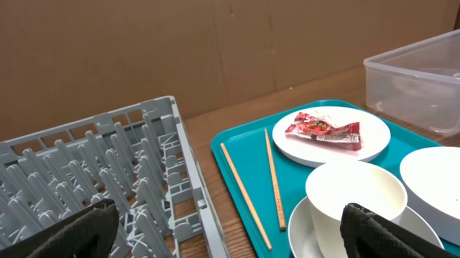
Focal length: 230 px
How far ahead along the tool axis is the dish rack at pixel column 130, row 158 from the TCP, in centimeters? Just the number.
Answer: 31.0
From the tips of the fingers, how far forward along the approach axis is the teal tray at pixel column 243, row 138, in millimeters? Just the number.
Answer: 345
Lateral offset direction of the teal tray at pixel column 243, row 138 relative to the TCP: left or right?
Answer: right
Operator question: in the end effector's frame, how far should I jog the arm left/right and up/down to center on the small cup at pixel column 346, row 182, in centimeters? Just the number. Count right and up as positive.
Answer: 11.2, -7.2
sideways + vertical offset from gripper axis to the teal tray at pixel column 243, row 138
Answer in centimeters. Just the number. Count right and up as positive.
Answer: 2.5, -15.2
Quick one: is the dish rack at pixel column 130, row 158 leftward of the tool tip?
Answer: yes
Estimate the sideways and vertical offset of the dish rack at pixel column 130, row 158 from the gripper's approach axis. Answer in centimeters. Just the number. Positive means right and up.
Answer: -19.5, -17.8
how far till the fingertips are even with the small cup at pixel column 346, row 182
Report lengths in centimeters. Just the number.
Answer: 10.8
